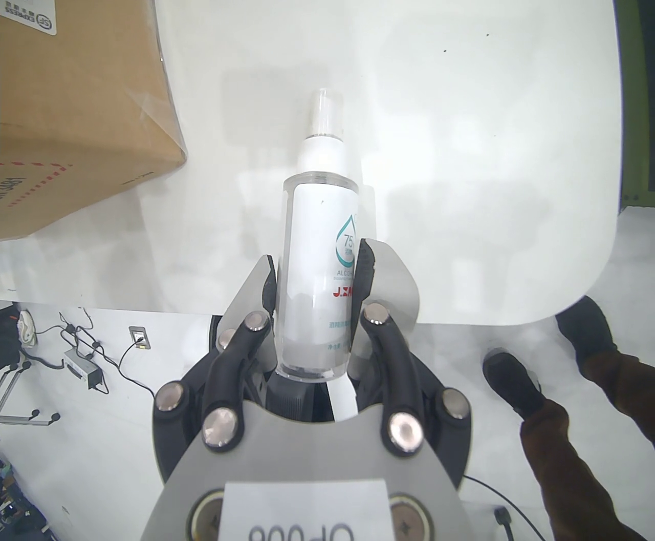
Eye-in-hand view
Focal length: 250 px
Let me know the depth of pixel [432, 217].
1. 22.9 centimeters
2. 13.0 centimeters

2

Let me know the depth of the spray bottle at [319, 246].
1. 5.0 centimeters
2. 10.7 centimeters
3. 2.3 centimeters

2

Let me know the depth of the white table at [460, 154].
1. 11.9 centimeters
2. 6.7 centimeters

1

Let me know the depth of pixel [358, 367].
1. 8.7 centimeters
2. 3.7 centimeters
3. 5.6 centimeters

1

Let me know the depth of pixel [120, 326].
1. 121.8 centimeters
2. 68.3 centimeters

1

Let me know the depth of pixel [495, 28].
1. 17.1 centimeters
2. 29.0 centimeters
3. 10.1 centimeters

3

